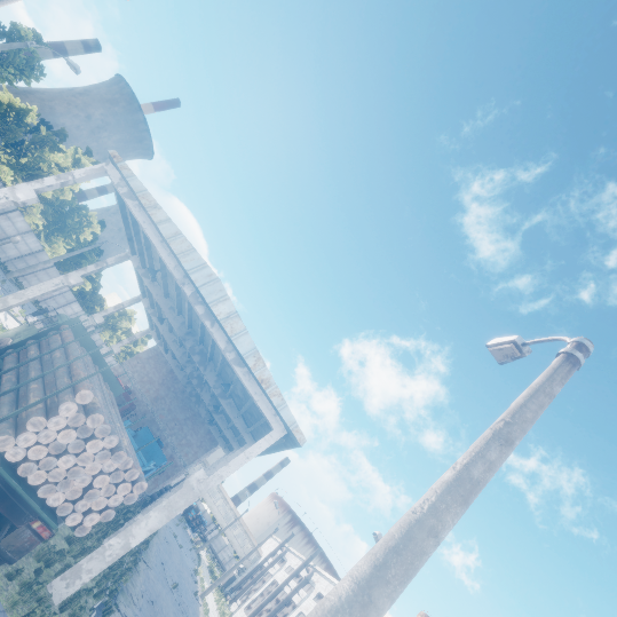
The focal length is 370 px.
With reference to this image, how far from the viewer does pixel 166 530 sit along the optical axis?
3804cm

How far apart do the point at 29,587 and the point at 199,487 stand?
4.60 metres

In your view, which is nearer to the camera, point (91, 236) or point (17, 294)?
point (17, 294)

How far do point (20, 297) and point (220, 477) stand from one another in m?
15.1

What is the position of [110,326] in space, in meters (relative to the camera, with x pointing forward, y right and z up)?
(64.28, -34.12, -3.30)

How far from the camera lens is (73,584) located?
1030 centimetres

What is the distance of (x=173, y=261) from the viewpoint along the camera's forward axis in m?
15.1

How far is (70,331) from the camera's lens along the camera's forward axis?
11.8m

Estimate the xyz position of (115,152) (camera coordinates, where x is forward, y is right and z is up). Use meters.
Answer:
(15.84, -8.08, 6.47)

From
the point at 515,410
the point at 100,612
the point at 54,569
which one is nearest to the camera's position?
the point at 515,410

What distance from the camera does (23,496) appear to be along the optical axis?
7619mm

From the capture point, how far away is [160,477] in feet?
97.2

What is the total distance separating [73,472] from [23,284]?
3987 cm

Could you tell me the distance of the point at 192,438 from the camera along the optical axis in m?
31.4

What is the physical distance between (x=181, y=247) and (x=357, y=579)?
14171 millimetres

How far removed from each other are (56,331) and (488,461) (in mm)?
13106

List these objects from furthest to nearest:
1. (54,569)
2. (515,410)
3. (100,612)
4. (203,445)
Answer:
(203,445) > (100,612) > (54,569) > (515,410)

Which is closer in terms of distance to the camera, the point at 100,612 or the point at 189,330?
the point at 100,612

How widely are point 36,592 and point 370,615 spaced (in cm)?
1144

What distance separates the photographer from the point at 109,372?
13.5m

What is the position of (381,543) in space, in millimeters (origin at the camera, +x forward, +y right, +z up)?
(2905, 597, -1919)

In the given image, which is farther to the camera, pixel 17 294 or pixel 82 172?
pixel 17 294

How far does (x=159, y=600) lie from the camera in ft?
66.1
